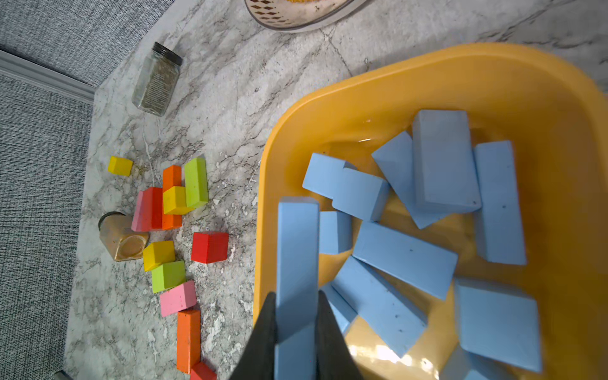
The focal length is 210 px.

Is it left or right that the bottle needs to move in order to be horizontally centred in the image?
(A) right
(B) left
(A) right
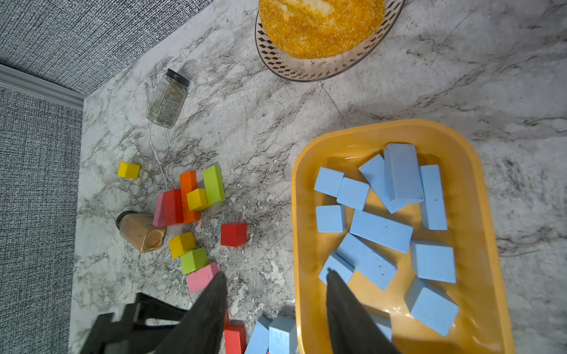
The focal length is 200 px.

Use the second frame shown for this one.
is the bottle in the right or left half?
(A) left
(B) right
(A) left
